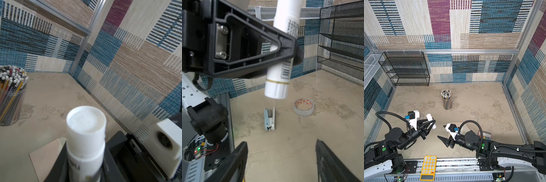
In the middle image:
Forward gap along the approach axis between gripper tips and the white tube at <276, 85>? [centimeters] ~2.7 cm
